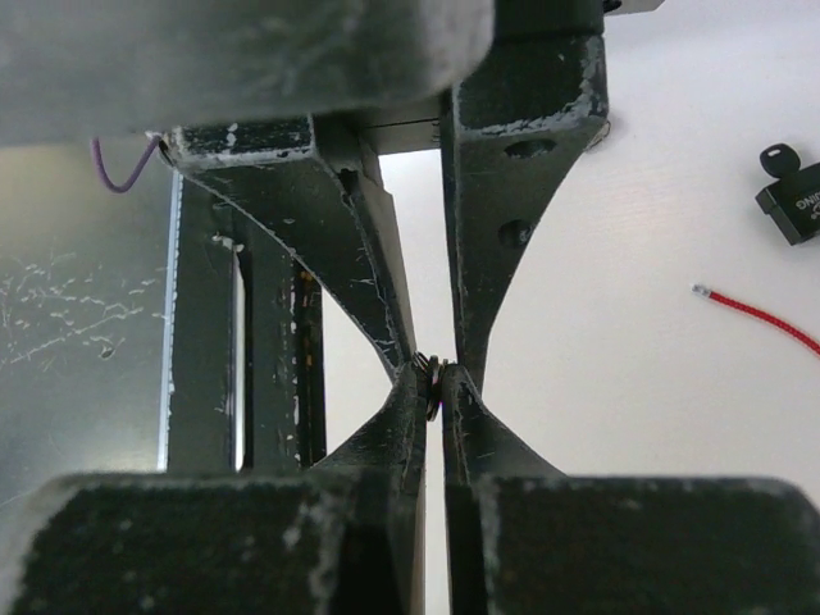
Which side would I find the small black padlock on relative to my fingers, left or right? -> Right
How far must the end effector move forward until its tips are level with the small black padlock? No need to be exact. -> 238 millimetres
